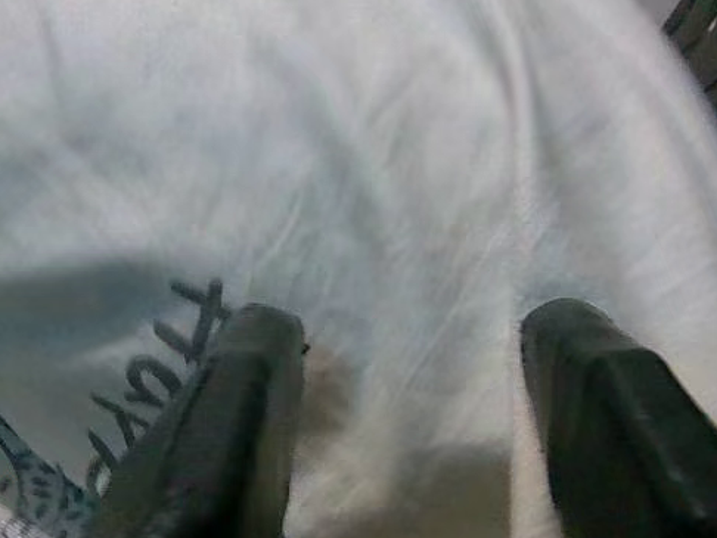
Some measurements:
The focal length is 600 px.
distance camera the pillow cloth at [387, 131]
No need to be exact.
Answer:
About 124mm.
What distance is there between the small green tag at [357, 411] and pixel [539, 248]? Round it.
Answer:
Small green tag not found.
is pixel [509, 264] closer than 200mm to the camera
True or false?
Answer:
True.
